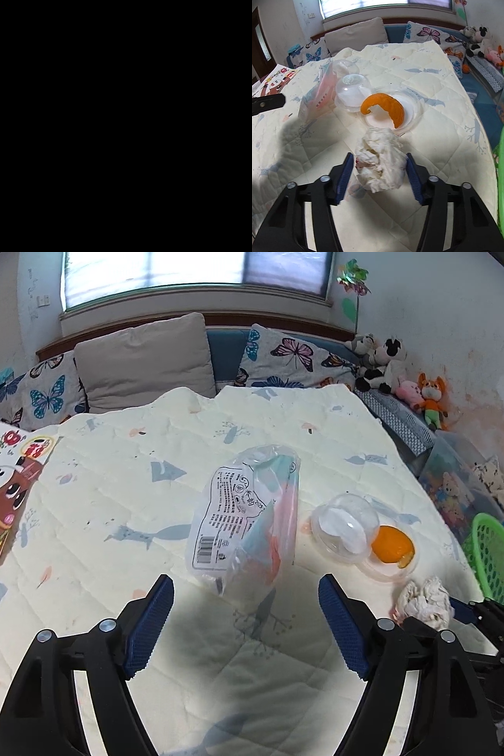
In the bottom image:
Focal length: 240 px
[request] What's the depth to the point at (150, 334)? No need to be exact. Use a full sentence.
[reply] The z-distance from the camera to the point at (150, 334) is 73 centimeters.
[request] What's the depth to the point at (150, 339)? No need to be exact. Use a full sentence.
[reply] The z-distance from the camera to the point at (150, 339) is 74 centimeters.
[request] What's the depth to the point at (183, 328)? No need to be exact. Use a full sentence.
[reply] The z-distance from the camera to the point at (183, 328) is 75 centimeters.
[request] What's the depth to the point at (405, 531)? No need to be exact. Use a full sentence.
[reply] The z-distance from the camera to the point at (405, 531) is 25 centimeters.
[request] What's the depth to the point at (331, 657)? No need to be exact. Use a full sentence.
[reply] The z-distance from the camera to the point at (331, 657) is 16 centimeters.
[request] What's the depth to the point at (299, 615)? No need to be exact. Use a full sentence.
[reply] The z-distance from the camera to the point at (299, 615) is 18 centimeters.
